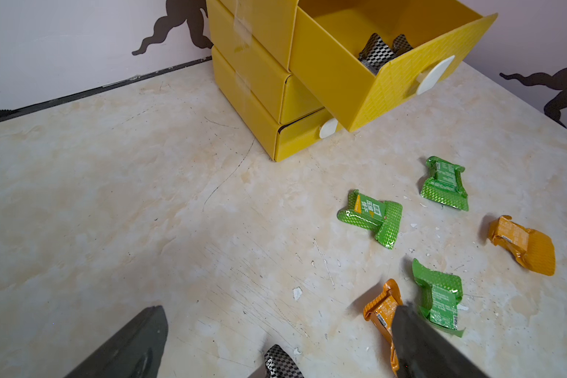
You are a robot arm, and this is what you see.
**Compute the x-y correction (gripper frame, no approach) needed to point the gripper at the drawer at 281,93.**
Go 1 cm right and 5 cm up.

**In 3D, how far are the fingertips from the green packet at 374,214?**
My estimate: 28 cm.

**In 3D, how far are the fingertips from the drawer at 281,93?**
My estimate: 24 cm.

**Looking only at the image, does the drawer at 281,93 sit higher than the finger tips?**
Yes.

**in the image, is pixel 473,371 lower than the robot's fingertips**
Yes.

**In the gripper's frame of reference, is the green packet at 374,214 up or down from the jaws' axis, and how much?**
Move 10 cm down.

